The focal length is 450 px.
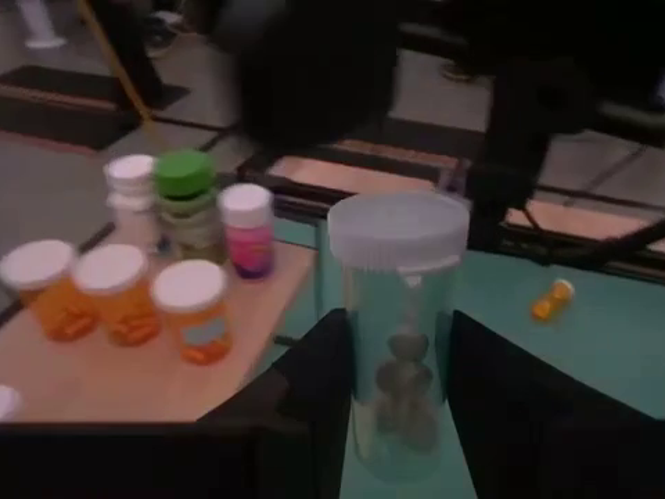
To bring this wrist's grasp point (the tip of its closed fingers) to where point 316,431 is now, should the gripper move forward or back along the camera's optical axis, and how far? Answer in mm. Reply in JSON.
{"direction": "back", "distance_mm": 46}

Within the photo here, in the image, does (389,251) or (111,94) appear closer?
(389,251)

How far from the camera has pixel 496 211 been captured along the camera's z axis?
627 mm

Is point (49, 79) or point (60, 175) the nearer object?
point (60, 175)

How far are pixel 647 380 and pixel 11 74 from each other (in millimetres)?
4292

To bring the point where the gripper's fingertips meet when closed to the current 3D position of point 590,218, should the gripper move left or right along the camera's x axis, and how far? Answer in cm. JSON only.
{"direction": "right", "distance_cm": 39.3}

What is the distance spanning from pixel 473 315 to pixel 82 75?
3.81 meters

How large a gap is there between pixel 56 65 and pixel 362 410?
4309mm

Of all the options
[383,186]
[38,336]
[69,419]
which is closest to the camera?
[69,419]

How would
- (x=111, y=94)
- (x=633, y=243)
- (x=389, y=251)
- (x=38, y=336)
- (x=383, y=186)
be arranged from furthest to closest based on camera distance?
(x=111, y=94)
(x=383, y=186)
(x=633, y=243)
(x=38, y=336)
(x=389, y=251)

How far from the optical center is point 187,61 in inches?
140.69

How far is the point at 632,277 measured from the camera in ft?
1.93

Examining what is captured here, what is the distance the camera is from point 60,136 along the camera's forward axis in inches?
106.31

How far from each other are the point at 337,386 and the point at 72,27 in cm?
517.5

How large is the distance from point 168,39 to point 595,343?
14.135 ft

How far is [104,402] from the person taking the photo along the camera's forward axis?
301mm

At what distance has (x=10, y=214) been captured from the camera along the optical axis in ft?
6.93

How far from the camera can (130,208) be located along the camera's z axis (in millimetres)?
378

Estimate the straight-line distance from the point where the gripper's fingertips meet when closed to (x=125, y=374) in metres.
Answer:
0.27

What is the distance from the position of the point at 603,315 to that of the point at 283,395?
59.1 centimetres

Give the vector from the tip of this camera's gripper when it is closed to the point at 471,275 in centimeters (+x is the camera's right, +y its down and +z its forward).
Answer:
(17.3, 1.5, 48.9)

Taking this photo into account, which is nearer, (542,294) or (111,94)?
(542,294)

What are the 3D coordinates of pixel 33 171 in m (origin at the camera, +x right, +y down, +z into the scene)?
(-1.548, -0.407, 2.400)

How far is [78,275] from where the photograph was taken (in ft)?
1.00

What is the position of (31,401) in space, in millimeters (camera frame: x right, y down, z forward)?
(-199, 100, 304)

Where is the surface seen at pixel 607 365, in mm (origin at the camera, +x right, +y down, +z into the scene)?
(310, 130, 485)

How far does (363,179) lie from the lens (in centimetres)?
77.7
